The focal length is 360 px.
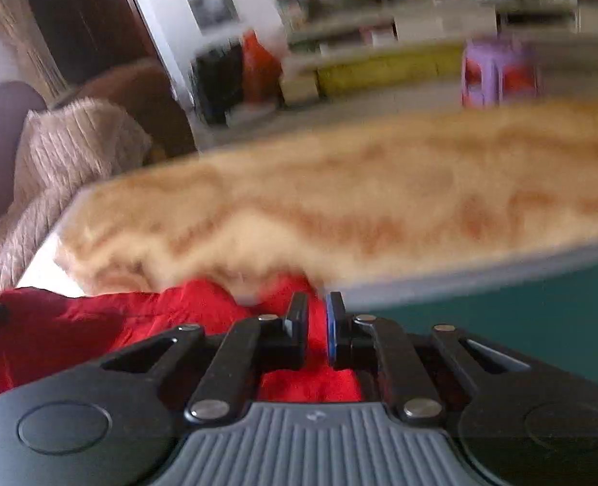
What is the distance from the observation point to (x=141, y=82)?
1.180 metres

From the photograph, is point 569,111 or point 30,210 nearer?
point 569,111

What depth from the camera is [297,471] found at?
0.046m

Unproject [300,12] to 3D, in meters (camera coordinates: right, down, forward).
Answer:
(-0.004, -1.080, 1.446)

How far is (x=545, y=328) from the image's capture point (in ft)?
0.577

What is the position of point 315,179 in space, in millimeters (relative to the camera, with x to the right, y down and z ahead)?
(17, -66, 374)

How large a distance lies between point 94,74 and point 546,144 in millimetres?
2778

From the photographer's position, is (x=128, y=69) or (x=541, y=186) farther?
(x=128, y=69)

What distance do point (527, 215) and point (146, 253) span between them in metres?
0.382

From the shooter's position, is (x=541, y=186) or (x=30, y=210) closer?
(x=541, y=186)

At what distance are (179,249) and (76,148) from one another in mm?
887

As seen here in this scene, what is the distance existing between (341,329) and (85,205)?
0.602 m

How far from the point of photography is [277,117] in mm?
1744

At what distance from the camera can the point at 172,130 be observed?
4.486 ft

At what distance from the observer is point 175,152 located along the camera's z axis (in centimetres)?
139.8

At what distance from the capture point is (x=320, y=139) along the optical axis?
43.2cm

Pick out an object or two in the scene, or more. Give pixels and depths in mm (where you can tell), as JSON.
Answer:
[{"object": "marbled counter", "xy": [387, 194], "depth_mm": 322}, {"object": "cloth", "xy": [88, 329]}, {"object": "mat", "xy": [579, 324], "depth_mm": 167}]

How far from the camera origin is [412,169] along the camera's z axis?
33.7 centimetres
